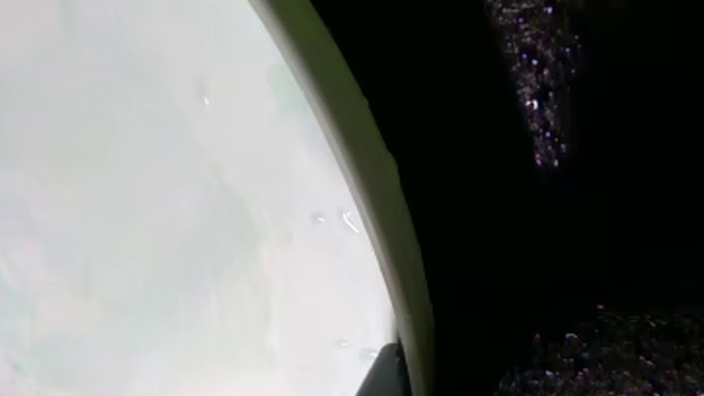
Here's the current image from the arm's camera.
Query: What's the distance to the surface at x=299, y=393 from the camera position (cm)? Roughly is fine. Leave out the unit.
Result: 12
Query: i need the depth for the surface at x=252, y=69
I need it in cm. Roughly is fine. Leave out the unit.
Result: 10
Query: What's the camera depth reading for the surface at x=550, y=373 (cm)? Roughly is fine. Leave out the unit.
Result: 9
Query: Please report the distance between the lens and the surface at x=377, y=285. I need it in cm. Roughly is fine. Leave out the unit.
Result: 10
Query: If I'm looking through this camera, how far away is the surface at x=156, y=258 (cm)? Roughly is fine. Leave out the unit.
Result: 13
